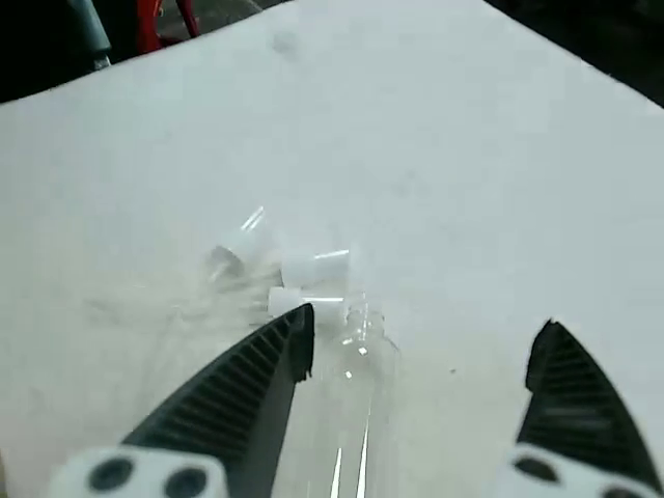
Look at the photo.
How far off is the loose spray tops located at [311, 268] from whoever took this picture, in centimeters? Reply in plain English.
The loose spray tops located at [311, 268] has a depth from the camera of 29.2 centimeters.

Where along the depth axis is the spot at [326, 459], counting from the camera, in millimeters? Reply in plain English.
The camera is separated from the spot at [326, 459] by 235 millimeters.

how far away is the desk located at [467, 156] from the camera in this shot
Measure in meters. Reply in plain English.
The depth of the desk located at [467, 156] is 0.341 meters.

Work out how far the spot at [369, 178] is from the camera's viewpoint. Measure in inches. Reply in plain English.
From the lens, the spot at [369, 178] is about 13.1 inches away.

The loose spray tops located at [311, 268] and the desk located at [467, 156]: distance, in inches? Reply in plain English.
The actual distance between the loose spray tops located at [311, 268] and the desk located at [467, 156] is close to 5.7 inches.

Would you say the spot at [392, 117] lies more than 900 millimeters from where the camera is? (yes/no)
No

